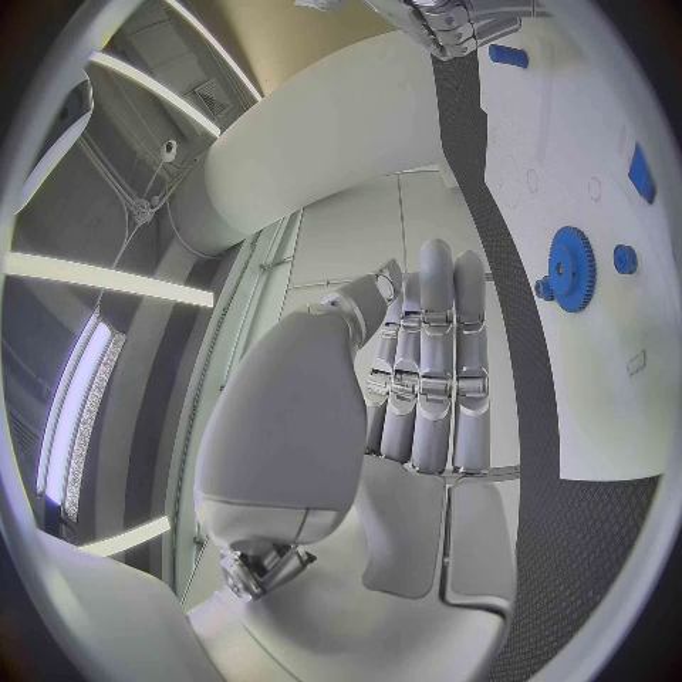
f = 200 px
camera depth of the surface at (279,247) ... 2.03 m
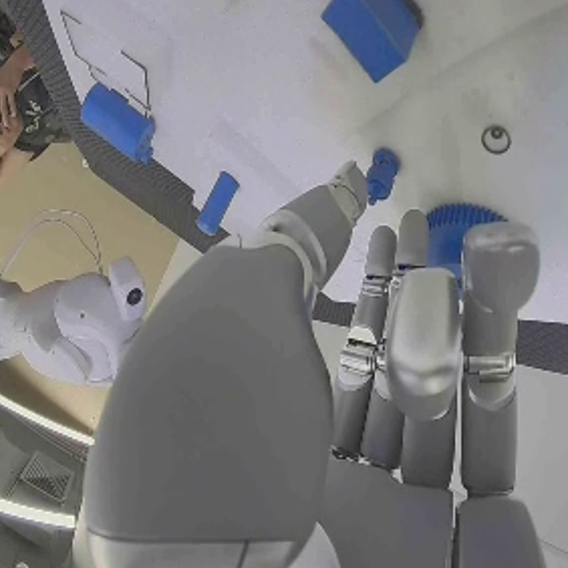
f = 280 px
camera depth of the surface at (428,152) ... 0.10 m
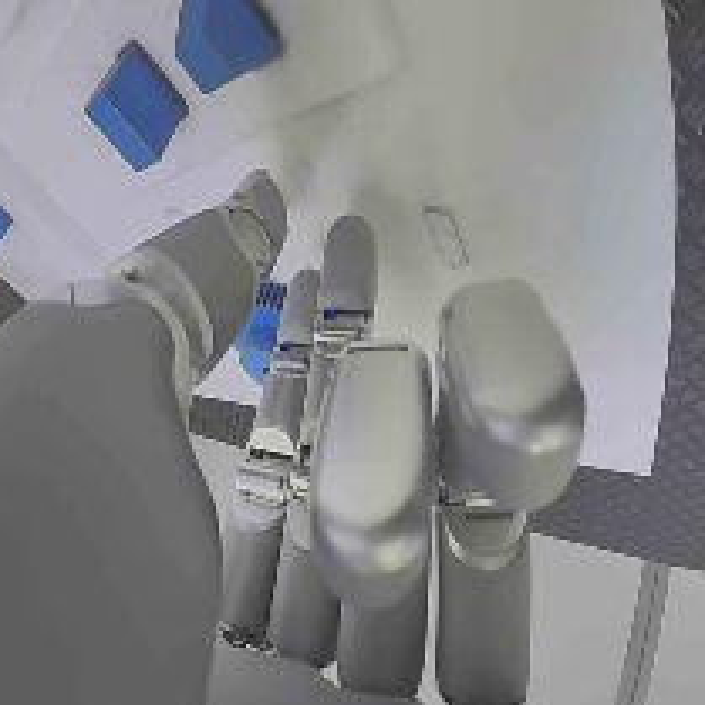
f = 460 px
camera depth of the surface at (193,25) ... 0.08 m
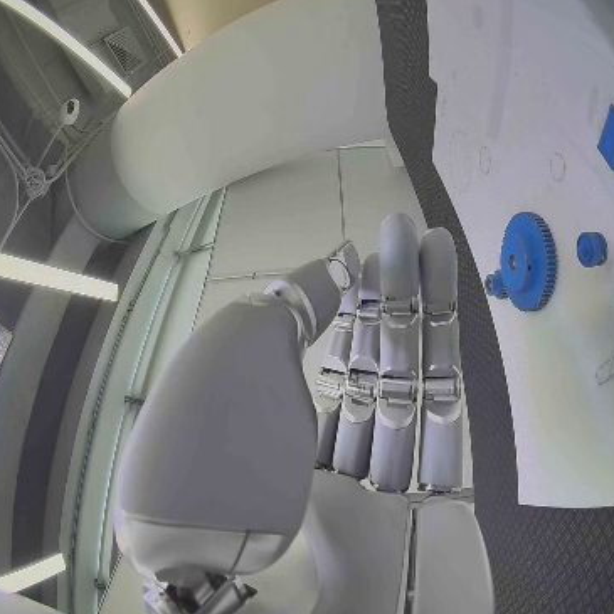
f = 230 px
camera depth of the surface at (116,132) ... 0.90 m
